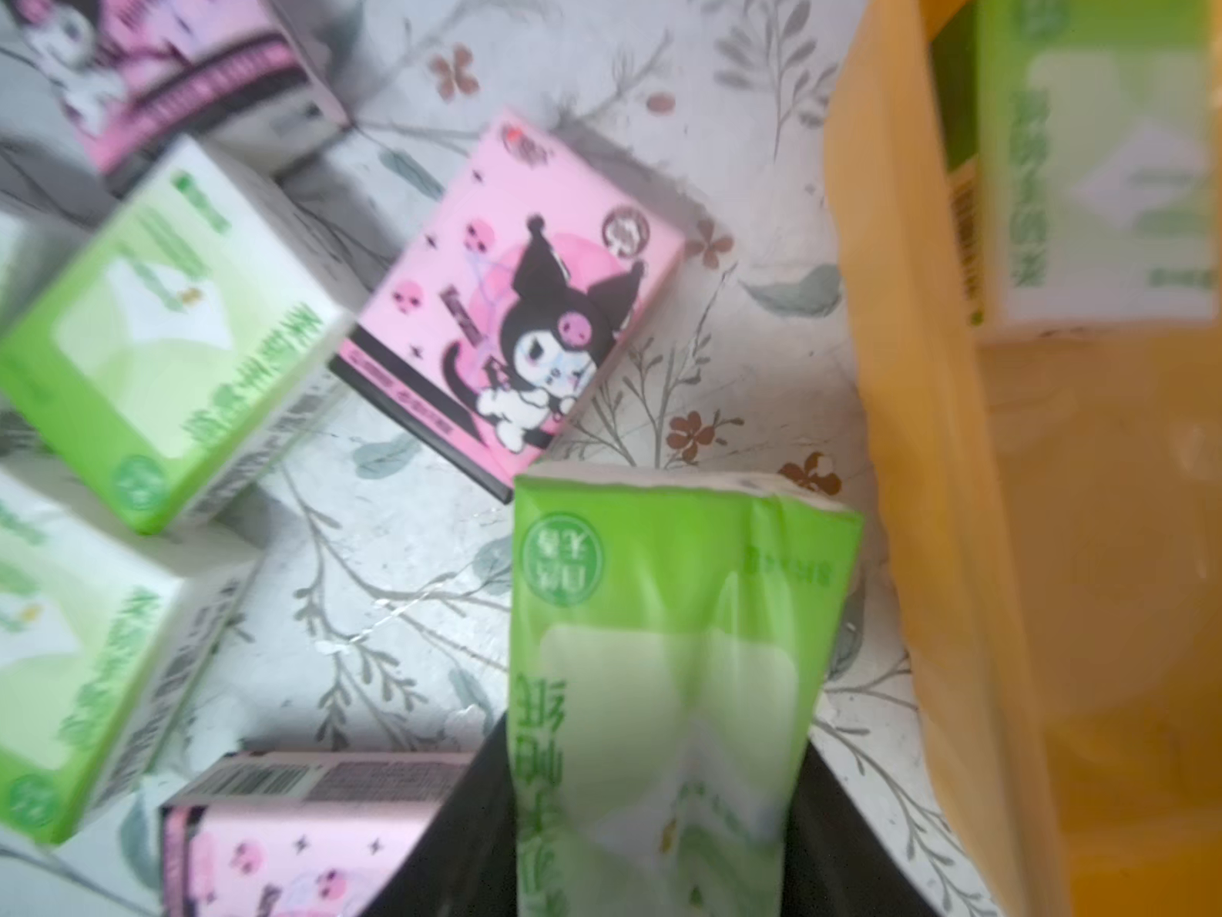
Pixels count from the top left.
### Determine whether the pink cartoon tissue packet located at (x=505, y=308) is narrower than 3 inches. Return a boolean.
true

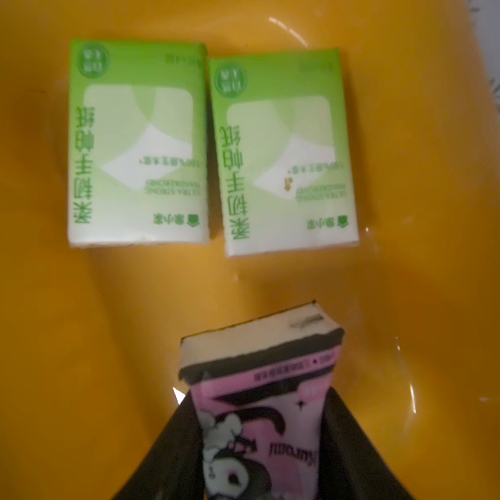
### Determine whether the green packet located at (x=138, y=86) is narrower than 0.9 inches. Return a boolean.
false

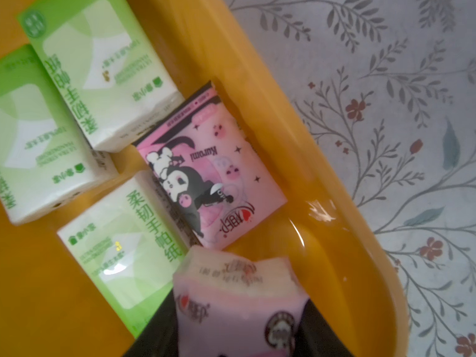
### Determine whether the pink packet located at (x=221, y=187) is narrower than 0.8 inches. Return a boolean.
false

